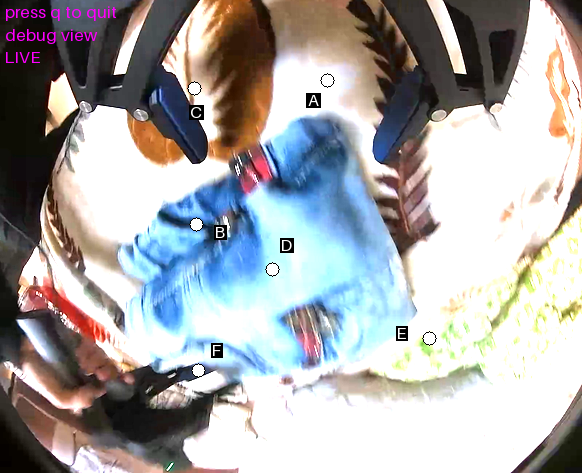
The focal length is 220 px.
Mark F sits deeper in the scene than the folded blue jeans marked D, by 0.104 metres.
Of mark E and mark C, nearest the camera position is mark C.
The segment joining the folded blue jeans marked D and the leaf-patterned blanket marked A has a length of 0.109 metres.
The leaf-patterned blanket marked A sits 0.111 metres from the camera.
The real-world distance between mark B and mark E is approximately 0.451 metres.
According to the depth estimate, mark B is 0.117 metres from the camera.
